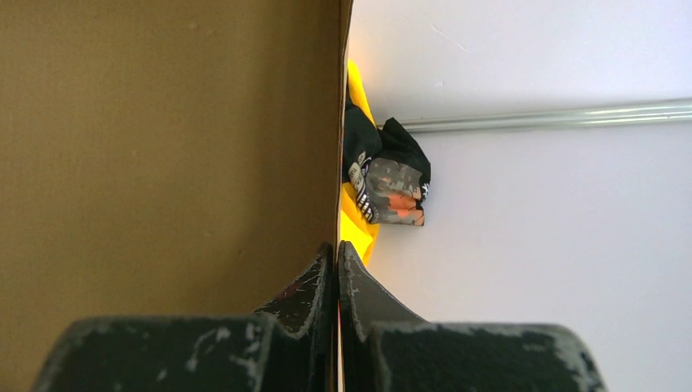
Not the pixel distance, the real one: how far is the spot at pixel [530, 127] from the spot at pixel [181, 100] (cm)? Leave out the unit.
77.2
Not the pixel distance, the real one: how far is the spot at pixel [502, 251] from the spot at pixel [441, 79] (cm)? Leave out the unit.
35.5
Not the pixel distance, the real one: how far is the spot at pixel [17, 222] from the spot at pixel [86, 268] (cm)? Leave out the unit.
4.3
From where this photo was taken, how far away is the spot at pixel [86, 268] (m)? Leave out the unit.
0.185
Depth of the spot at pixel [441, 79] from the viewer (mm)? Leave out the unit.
708
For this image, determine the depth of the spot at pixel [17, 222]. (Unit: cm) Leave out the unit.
18.4
